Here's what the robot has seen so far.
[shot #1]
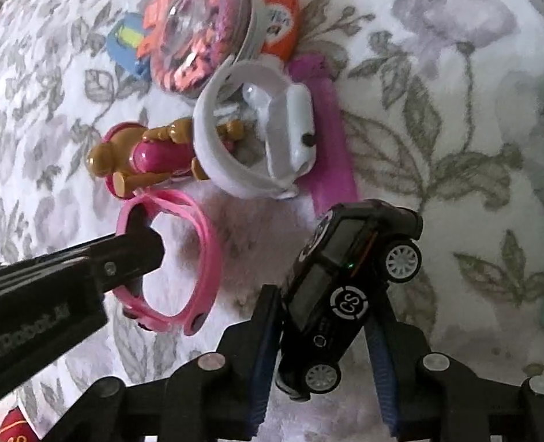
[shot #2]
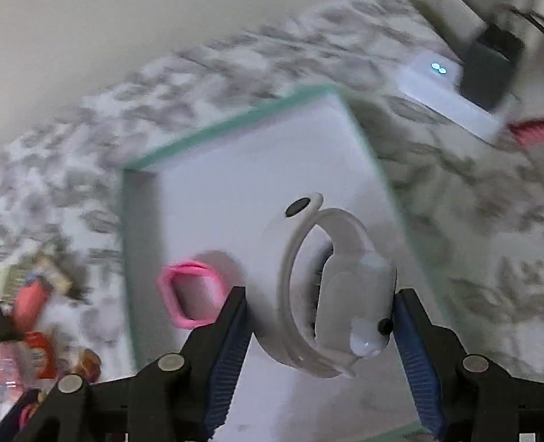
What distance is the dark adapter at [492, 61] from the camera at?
The dark adapter at [492, 61] sits about 0.212 m away.
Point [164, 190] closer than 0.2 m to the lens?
no
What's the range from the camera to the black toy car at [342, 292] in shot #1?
Estimated at 0.096 m.
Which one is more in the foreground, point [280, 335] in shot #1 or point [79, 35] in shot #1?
Point [280, 335] in shot #1 is nearer.
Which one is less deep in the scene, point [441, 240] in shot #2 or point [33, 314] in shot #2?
Point [441, 240] in shot #2, it seems.
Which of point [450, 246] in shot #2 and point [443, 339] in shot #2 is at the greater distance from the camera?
Farther: point [450, 246] in shot #2
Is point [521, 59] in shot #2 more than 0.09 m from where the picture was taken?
yes
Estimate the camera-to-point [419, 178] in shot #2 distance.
Maybe 0.280 m.
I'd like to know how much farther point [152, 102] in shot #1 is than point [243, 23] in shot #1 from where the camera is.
0.062 m, approximately.
